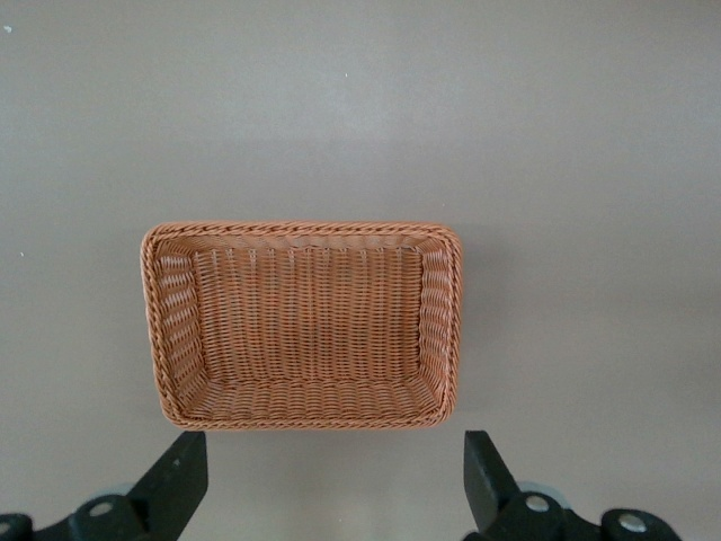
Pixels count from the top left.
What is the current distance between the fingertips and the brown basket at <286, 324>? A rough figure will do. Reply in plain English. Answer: Distance from the claw tips to the brown basket at <286, 324> is estimated at 39 cm.
